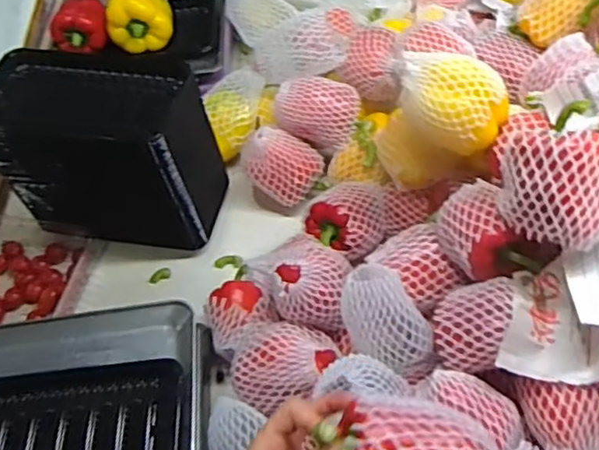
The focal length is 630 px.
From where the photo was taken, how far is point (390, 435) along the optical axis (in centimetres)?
43.5

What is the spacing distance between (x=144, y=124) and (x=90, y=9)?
298mm

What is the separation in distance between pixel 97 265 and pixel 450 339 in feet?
1.676

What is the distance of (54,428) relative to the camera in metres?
0.652

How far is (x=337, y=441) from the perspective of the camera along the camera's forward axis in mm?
445

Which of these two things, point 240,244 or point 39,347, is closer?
point 39,347

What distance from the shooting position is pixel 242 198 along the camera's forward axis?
3.058 feet

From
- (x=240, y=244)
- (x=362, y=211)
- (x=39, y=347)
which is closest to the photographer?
(x=39, y=347)

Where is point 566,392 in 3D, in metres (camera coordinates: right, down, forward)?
(0.256, 0.160, 0.587)

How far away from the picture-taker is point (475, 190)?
0.654m

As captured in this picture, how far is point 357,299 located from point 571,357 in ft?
0.709

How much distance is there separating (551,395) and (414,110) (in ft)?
1.063

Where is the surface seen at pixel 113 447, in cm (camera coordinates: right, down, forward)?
(-17.7, 21.4, 63.5)

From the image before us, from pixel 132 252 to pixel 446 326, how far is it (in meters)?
0.484

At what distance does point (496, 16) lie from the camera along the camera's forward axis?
0.973m

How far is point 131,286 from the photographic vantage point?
0.884 meters

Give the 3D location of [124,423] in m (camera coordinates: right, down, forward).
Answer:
(-0.170, 0.195, 0.647)

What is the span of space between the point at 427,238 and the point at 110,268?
45.6 centimetres

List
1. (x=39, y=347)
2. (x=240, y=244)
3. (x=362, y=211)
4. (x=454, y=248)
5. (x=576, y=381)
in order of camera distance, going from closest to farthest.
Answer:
(x=576, y=381) → (x=454, y=248) → (x=39, y=347) → (x=362, y=211) → (x=240, y=244)

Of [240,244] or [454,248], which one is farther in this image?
[240,244]

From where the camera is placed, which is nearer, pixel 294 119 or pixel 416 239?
pixel 416 239

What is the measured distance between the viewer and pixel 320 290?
2.189 ft

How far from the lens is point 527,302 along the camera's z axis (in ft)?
1.987
